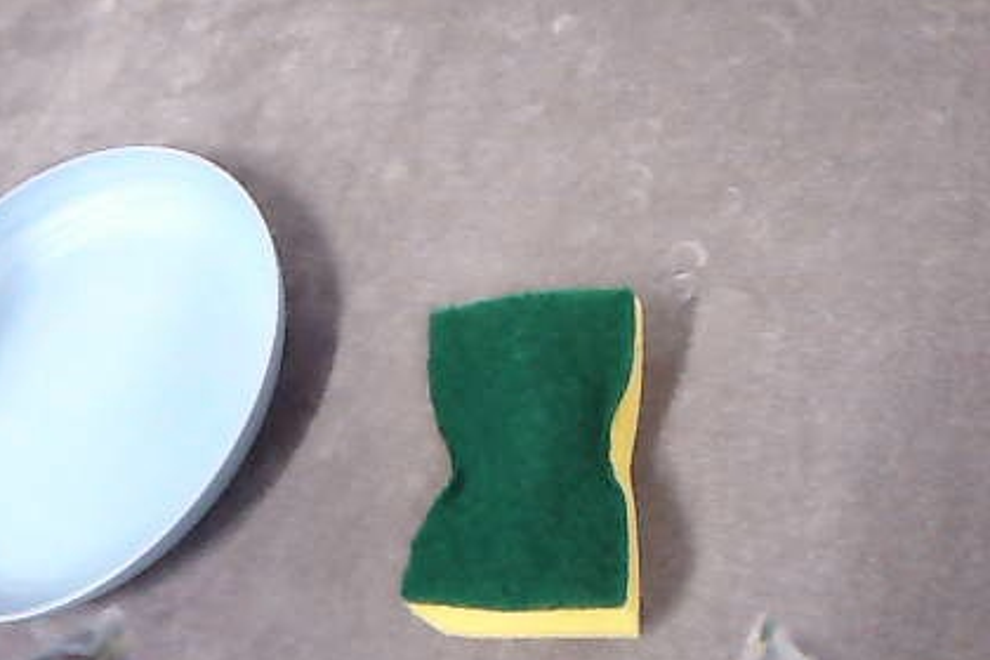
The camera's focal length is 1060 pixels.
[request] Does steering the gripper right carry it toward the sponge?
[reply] Yep.
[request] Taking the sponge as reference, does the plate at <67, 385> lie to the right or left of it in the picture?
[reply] Left.
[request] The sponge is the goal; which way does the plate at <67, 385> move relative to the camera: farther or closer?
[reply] Closer.
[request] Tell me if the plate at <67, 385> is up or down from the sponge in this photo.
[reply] Up.
